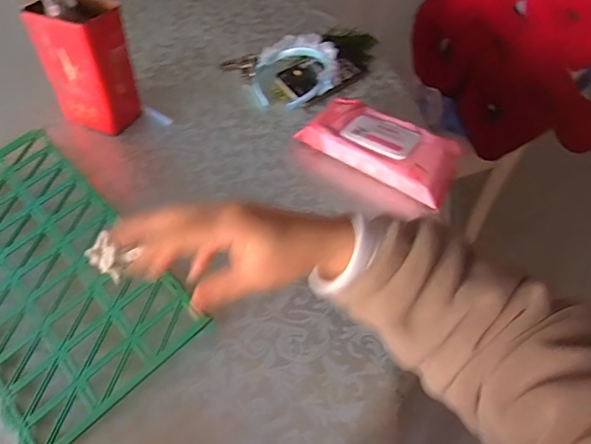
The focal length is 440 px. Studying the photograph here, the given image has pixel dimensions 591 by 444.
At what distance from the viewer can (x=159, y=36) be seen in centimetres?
79.1

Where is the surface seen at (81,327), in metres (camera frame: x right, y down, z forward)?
(-0.213, 0.105, 0.416)

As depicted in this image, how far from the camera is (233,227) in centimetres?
30.0

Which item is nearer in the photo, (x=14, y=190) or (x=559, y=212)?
(x=14, y=190)

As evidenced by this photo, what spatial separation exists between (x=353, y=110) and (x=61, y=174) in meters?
0.392

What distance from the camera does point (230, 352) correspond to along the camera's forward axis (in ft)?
1.411

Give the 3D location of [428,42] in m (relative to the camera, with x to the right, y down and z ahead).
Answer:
(0.336, -0.457, 1.160)

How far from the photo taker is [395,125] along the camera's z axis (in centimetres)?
60.6

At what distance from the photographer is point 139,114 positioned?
639mm

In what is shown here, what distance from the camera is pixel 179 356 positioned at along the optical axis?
0.424m

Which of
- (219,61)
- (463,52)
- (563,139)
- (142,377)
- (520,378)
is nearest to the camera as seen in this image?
(520,378)

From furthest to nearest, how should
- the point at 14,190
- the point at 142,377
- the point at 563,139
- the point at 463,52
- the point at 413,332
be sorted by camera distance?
the point at 463,52 > the point at 563,139 > the point at 14,190 > the point at 142,377 > the point at 413,332

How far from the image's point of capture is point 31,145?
1.780ft

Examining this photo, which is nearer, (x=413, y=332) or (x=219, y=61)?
(x=413, y=332)

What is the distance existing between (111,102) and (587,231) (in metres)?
1.894

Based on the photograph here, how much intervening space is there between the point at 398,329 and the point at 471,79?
897 millimetres

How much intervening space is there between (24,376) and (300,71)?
1.843 ft

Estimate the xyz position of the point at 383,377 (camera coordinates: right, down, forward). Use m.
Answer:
(0.086, 0.153, 0.432)

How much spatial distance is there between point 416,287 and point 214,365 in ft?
0.708

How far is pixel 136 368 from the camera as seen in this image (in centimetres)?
39.4

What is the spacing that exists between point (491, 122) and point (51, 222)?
3.145 ft

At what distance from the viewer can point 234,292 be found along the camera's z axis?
304 mm

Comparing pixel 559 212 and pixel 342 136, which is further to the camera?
pixel 559 212
